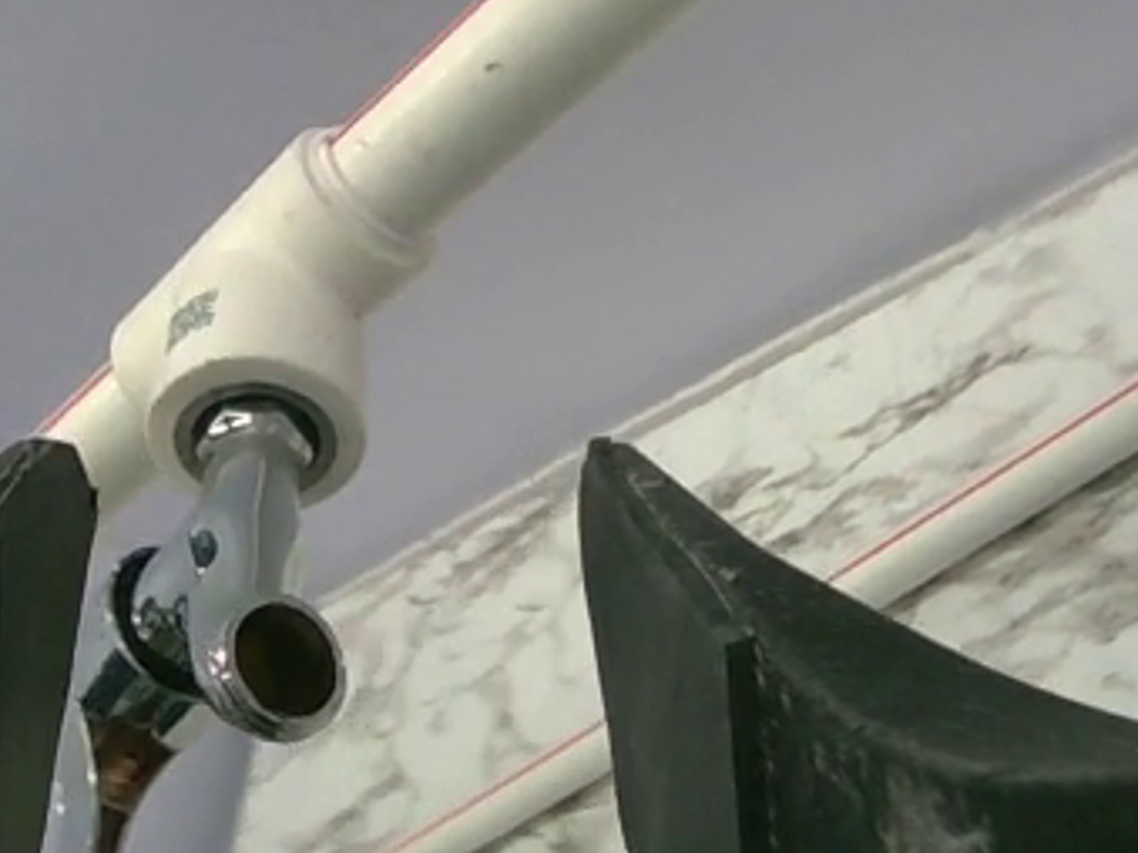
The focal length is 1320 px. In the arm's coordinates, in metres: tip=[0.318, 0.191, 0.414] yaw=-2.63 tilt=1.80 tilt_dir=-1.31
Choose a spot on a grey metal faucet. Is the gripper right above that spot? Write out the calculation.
Grey metal faucet: pixel (229, 619)
Going straight down, the gripper lands: below the image
Gap right in the image: about -0.040 m
Gap up in the image: about 0.019 m
Image right, in the arm's axes = (cos(yaw), sin(yaw)) = (cos(-2.63), sin(-2.63)) = (-0.872, -0.490)
Image up, in the arm's axes = (-sin(yaw), cos(yaw)) = (0.490, -0.872)
Move = gap right * image right + gap up * image up = -0.040 * (-0.872, -0.490) + 0.019 * (0.490, -0.872) = (0.044, 0.003) m
New position = tip + move = (0.318, 0.191) + (0.044, 0.003) = (0.362, 0.194) m
Length of the move = sqrt(0.044^2 + 0.003^2) = 0.044 m
Lined up (within 0.02 m)? 0.044 >= 0.02, so no
